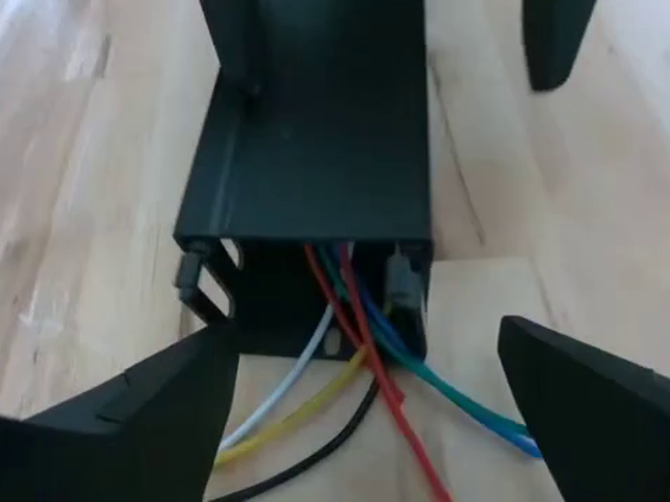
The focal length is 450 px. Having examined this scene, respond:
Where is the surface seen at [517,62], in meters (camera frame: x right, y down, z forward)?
(0.063, -0.065, 0.155)

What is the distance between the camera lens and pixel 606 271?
0.383 ft

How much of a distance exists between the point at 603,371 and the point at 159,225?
119 mm

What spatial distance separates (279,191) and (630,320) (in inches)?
3.52

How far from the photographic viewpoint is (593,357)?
0.265 feet

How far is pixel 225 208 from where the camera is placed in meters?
0.092

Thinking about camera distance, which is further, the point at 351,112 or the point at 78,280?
the point at 78,280

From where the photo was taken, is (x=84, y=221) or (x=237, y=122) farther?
(x=84, y=221)

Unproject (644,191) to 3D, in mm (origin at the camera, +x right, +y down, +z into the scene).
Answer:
(87, -17, 127)

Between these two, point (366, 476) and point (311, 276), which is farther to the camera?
point (311, 276)

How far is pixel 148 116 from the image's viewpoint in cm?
15.9

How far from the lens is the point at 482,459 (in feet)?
0.328

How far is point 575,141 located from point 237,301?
0.110m

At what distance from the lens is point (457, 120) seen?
0.145 m

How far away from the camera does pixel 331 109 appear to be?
0.333ft

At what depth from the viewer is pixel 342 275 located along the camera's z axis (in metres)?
0.117

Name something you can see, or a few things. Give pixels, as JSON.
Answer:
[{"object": "cables", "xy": [366, 332]}]

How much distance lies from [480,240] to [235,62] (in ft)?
0.252
